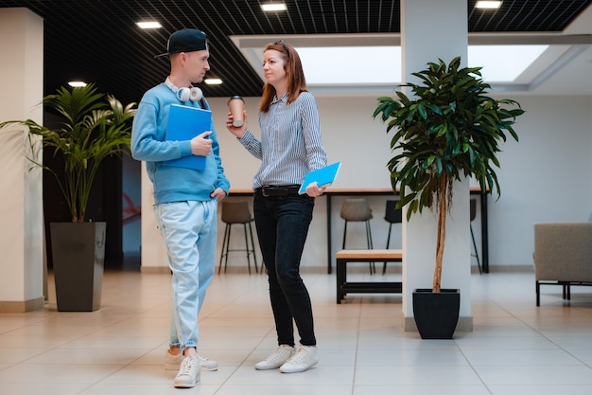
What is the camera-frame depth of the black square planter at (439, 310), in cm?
437.1
